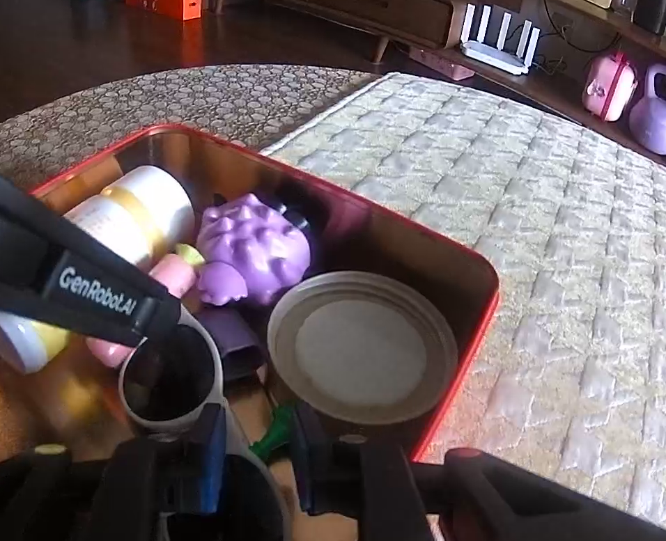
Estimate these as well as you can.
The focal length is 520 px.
(1) From the camera, how far is the point at (478, 164)? Answer in cm. Just the number.
Solution: 38.6
(2) In terms of distance to the camera, which is greater: the point at (216, 22) or the point at (623, 241)?
Solution: point at (216, 22)
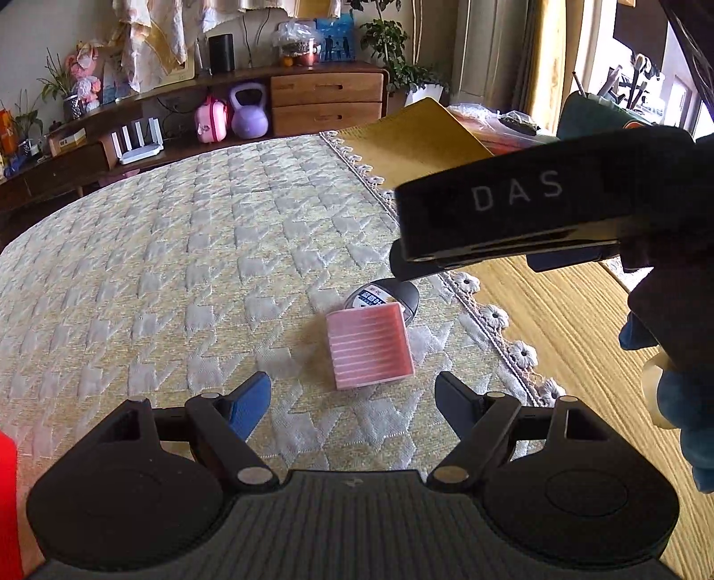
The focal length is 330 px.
(3) From the camera, how far is the point at (414, 301)? Answer in cm. Just the number.
Solution: 21.0
(4) In terms of distance to the camera, which is greater: the point at (232, 155) or the point at (349, 405)?
Solution: point at (232, 155)
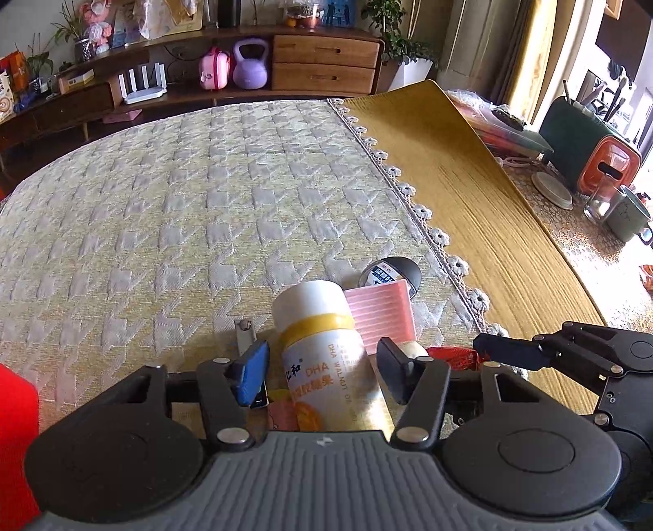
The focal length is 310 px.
(5) From the camera, how far is the point at (300, 79)? Answer in cm. Just the number.
Solution: 124.3
(6) In terms of distance to the camera, which is greater: the point at (345, 179) or the point at (278, 310)?
Solution: point at (345, 179)
